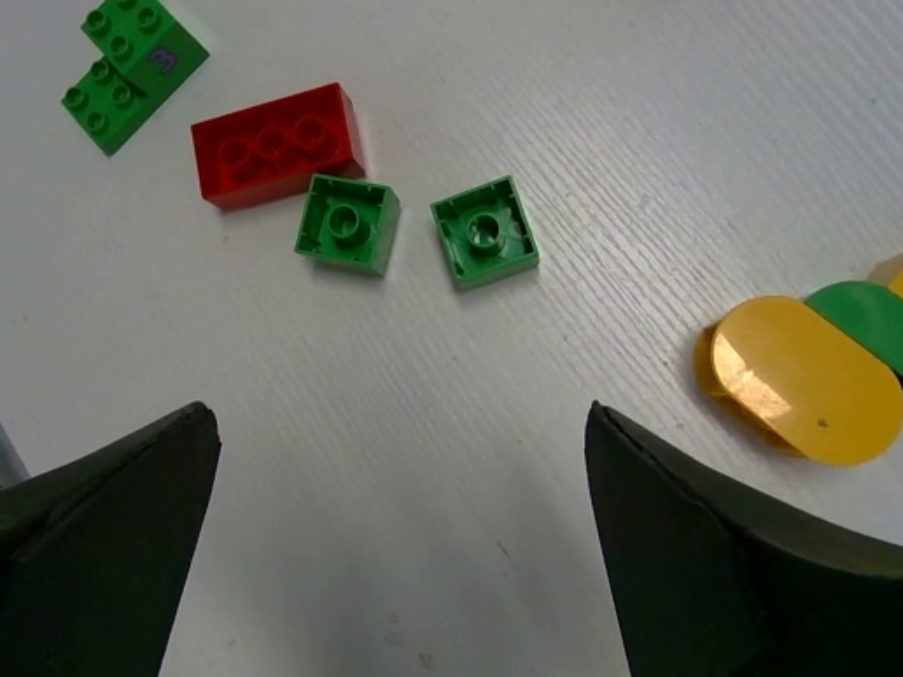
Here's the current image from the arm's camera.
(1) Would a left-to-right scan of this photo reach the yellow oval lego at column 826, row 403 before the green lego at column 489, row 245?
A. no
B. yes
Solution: A
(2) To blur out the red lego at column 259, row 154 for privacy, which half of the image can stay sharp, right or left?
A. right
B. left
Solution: A
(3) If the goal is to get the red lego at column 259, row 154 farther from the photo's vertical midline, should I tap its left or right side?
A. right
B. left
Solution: A
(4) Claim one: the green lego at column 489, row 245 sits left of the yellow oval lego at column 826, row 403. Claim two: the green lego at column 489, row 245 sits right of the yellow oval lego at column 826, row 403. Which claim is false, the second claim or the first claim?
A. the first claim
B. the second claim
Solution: B
